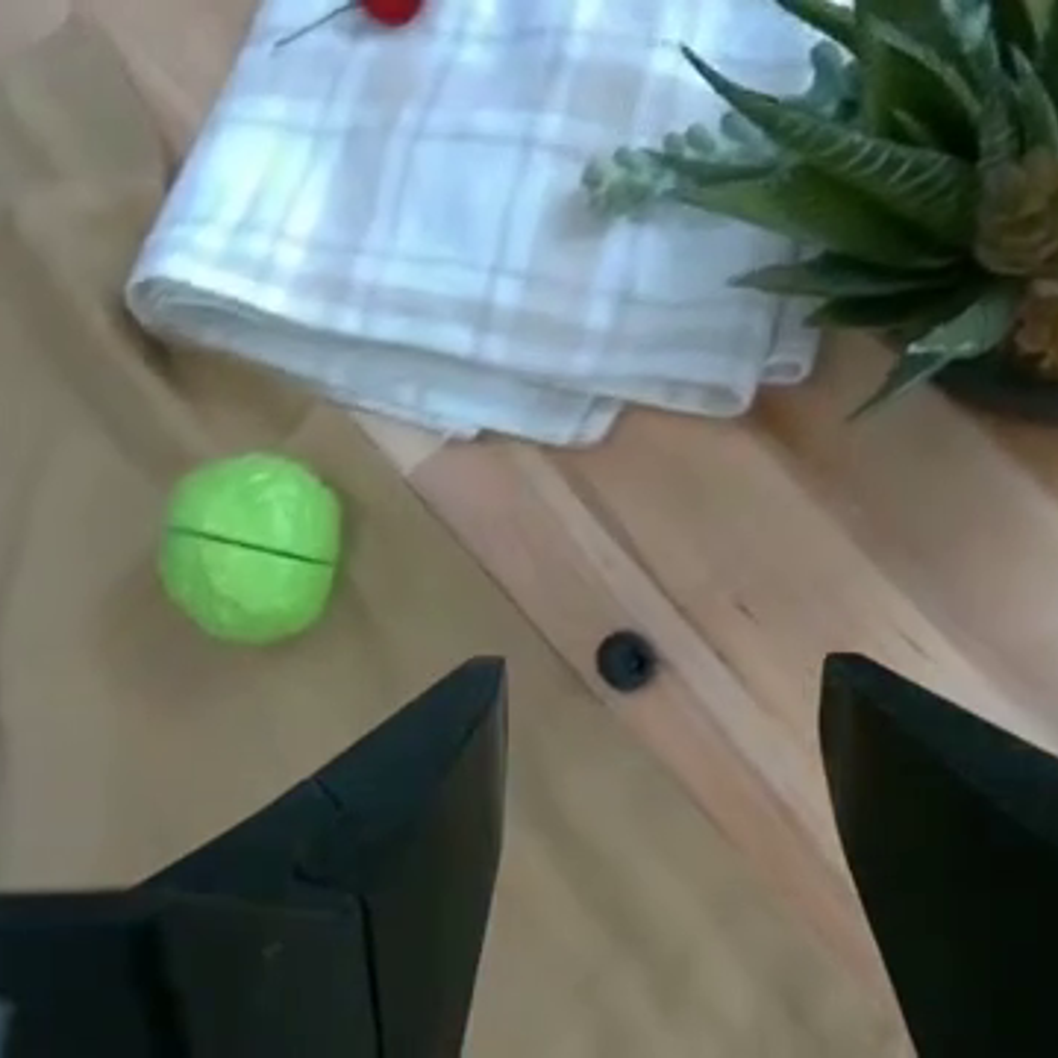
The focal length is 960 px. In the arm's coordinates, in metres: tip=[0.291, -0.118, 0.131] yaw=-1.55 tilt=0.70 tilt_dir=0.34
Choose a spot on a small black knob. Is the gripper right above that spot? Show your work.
Small black knob: pixel (621, 659)
Spot straight below the gripper: (767, 766)
Gap right in the image ≈ -0.035 m
Gap up in the image ≈ 0.027 m
Image right, in the arm's axes = (cos(yaw), sin(yaw)) = (cos(-1.55), sin(-1.55)) = (0.021, -1.000)
Image up, in the arm's axes = (-sin(yaw), cos(yaw)) = (1.000, 0.021)
Move = gap right × image right + gap up × image up = -0.035 × (0.021, -1.000) + 0.027 × (1.000, 0.021) = (0.026, 0.036) m
Target = tip + move = (0.291, -0.118) + (0.026, 0.036) = (0.317, -0.082) m
Length of the move = √(0.026² + 0.036²) = 0.044 m
Lined up (within 0.02 m)? 0.044 ≥ 0.02, so no
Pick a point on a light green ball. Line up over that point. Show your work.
Light green ball: pixel (251, 533)
Spot straight below the gripper: (767, 766)
Gap right in the image ≈ -0.127 m
Gap up in the image ≈ 0.059 m
Image right, in the arm's axes = (cos(yaw), sin(yaw)) = (cos(-1.55), sin(-1.55)) = (0.021, -1.000)
Image up, in the arm's axes = (-sin(yaw), cos(yaw)) = (1.000, 0.021)
Move = gap right × image right + gap up × image up = -0.127 × (0.021, -1.000) + 0.059 × (1.000, 0.021) = (0.056, 0.128) m
Target = tip + move = (0.291, -0.118) + (0.056, 0.128) = (0.347, 0.010) m
Length of the move = √(0.056² + 0.128²) = 0.140 m
Lined up to begin with (within 0.02 m)? 0.140 ≥ 0.02, so no
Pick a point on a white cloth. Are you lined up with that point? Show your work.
White cloth: pixel (380, 251)
Spot straight below the gripper: (767, 766)
Gap right in the image ≈ -0.101 m
Gap up in the image ≈ 0.147 m
Image right, in the arm's axes = (cos(yaw), sin(yaw)) = (cos(-1.55), sin(-1.55)) = (0.021, -1.000)
Image up, in the arm's axes = (-sin(yaw), cos(yaw)) = (1.000, 0.021)
Move = gap right × image right + gap up × image up = -0.101 × (0.021, -1.000) + 0.147 × (1.000, 0.021) = (0.145, 0.104) m
Target = tip + move = (0.291, -0.118) + (0.145, 0.104) = (0.436, -0.014) m
Length of the move = √(0.145² + 0.104²) = 0.178 m
Lined up (within 0.02 m)? 0.178 ≥ 0.02, so no
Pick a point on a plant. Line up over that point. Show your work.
Plant: pixel (930, 166)
Spot straight below the gripper: (767, 766)
Gap right in the image ≈ 0.042 m
Gap up in the image ≈ 0.098 m
Image right, in the arm's axes = (cos(yaw), sin(yaw)) = (cos(-1.55), sin(-1.55)) = (0.021, -1.000)
Image up, in the arm's axes = (-sin(yaw), cos(yaw)) = (1.000, 0.021)
Move = gap right × image right + gap up × image up = 0.042 × (0.021, -1.000) + 0.098 × (1.000, 0.021) = (0.099, -0.040) m
Target = tip + move = (0.291, -0.118) + (0.099, -0.040) = (0.390, -0.158) m
Length of the move = √(0.099² + (-0.040)²) = 0.107 m
Lined up to begin with (within 0.02 m)? 0.107 ≥ 0.02, so no
